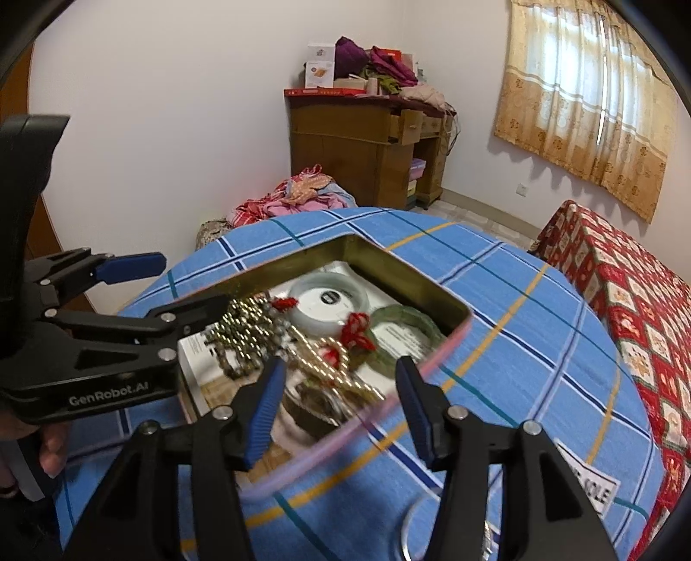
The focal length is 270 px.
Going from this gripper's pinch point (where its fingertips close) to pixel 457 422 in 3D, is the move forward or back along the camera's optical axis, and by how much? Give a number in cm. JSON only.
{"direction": "back", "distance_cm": 6.4}

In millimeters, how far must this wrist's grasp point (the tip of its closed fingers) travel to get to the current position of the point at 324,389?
32

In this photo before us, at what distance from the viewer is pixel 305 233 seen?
0.326 m

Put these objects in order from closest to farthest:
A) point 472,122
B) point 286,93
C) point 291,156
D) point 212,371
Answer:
point 212,371 → point 286,93 → point 291,156 → point 472,122

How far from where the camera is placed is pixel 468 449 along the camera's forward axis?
5.5 cm

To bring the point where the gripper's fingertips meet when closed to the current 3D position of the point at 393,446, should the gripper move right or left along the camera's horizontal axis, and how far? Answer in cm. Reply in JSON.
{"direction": "right", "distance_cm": 3.6}

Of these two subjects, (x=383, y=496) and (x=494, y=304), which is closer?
(x=383, y=496)

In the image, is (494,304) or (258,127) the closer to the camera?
(494,304)

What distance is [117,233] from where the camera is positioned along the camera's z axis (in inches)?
29.95

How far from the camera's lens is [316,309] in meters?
0.241

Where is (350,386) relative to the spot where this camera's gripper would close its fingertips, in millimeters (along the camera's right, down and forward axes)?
(8, 25, 42)

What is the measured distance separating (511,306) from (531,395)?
0.108 metres

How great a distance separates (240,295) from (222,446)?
173 mm

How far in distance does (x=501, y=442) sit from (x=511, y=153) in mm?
2217

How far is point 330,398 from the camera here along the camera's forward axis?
145 millimetres

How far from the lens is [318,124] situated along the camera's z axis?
43.69 inches

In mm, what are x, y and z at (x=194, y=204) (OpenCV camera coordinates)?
(-639, -402, 1015)

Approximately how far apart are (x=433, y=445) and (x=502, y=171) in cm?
224.6

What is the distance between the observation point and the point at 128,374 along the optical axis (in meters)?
0.067

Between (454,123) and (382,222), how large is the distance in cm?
195.2

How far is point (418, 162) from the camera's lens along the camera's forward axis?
1.457 metres

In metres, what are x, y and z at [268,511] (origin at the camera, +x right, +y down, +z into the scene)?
(-0.040, 0.128, 0.114)

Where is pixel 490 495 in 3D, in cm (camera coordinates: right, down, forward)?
(10.2, 13.4, 11.5)

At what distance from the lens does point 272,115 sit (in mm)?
1089

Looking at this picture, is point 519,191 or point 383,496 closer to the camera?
point 383,496

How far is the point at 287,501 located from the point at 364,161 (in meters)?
1.236

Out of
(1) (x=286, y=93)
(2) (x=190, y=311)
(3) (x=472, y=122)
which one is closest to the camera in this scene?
(2) (x=190, y=311)
